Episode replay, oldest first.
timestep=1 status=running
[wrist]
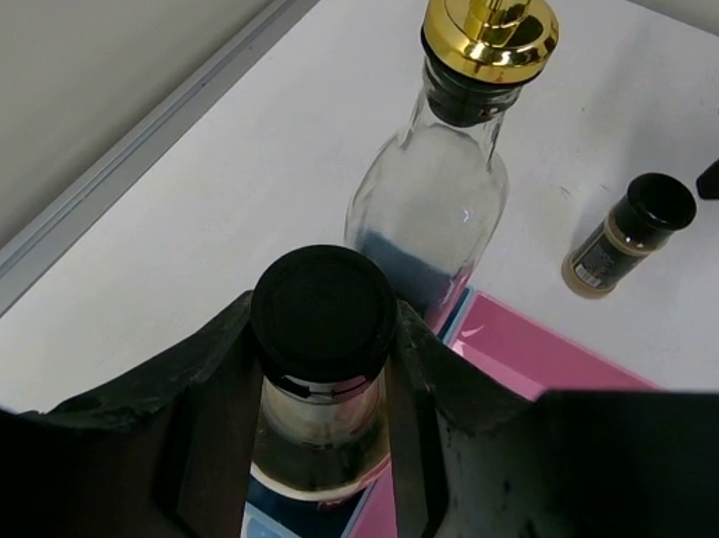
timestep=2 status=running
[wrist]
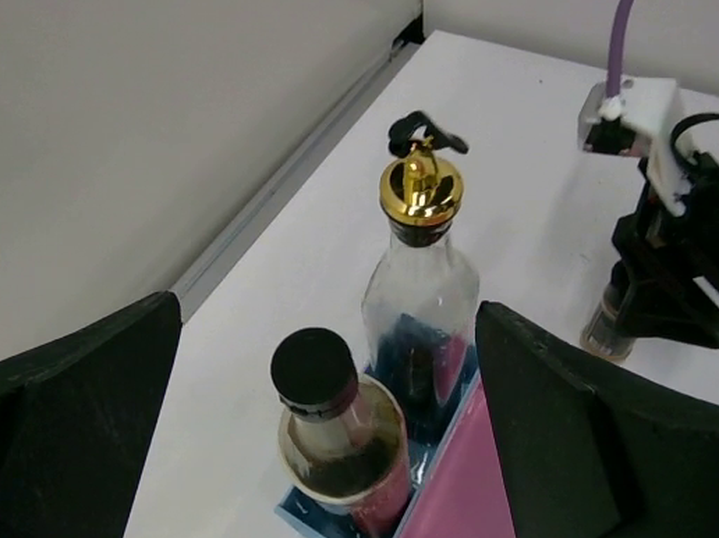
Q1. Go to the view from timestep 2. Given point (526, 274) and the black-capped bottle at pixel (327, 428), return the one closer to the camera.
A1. black-capped bottle at pixel (327, 428)

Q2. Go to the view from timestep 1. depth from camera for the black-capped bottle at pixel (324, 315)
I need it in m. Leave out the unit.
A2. 0.114

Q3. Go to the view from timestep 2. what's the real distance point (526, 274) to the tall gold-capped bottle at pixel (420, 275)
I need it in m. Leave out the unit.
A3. 0.276

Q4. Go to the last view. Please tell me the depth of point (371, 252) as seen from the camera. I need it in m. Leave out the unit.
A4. 0.544

